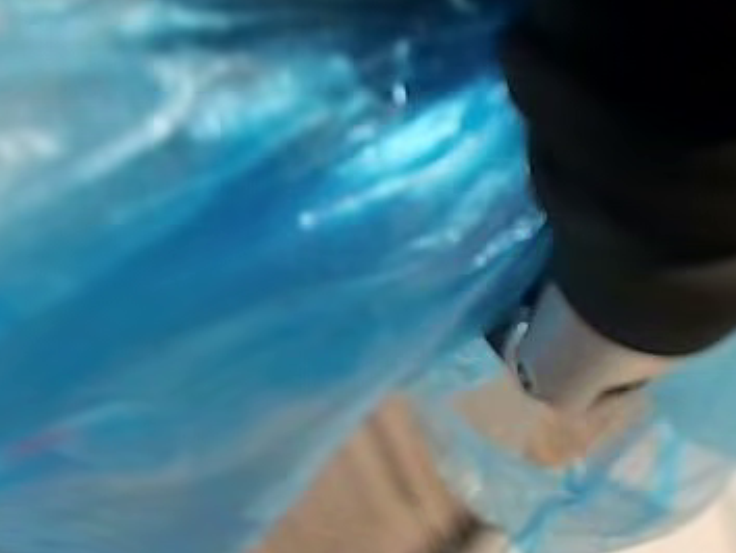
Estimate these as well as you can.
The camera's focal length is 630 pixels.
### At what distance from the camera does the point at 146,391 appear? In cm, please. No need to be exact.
9 centimetres

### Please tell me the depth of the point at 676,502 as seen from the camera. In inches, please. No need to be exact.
4 inches

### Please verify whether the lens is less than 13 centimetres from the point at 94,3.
Yes

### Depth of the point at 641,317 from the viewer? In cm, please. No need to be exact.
6 centimetres

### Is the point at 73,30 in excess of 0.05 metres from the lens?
Yes

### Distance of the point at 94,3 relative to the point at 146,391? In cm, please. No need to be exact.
5 centimetres

